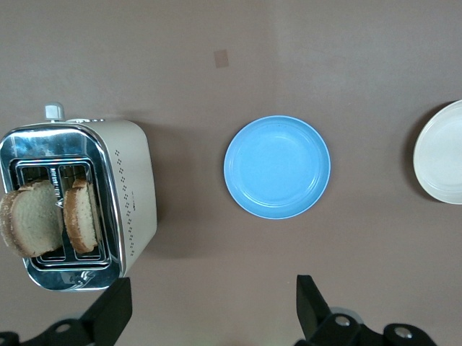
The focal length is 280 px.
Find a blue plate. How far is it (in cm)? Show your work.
Position in the image: (276, 158)
Edge pixels: (224, 167), (330, 167)
Span in pixels = 330 - 224 = 106 px
True span ≈ 20.0 cm
Depth = focal length * true span / span in pixels = 280 * 20.0 / 106 = 52.8 cm
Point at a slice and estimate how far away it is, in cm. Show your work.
Position in the image: (29, 212)
Edge pixels: (21, 187), (39, 255)
Span in pixels = sqrt((39 - 21)^2 + (255 - 187)^2) = 70 px
True span ≈ 9.5 cm
Depth = focal length * true span / span in pixels = 280 * 9.5 / 70 = 38.0 cm
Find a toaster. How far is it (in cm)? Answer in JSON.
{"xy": [103, 151], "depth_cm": 36.8}
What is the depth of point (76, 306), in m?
0.634
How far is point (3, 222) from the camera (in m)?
0.342
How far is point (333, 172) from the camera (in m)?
0.547
